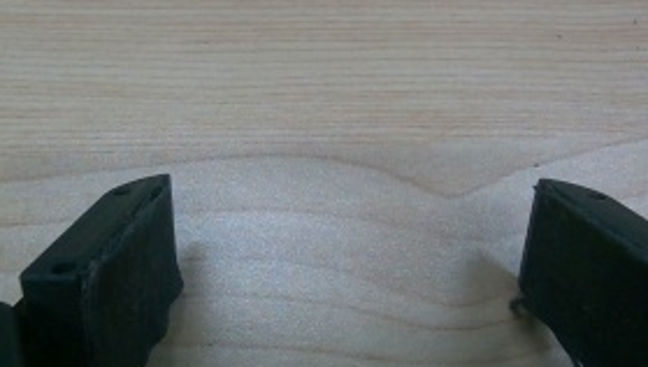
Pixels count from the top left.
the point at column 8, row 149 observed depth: 125 millimetres
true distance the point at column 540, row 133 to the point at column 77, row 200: 118 millimetres
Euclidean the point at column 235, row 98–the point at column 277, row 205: 34 millimetres
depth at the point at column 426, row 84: 140 millimetres
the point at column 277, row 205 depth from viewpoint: 121 millimetres
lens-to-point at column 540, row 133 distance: 134 millimetres
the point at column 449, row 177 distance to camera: 127 millimetres
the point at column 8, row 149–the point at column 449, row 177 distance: 112 millimetres
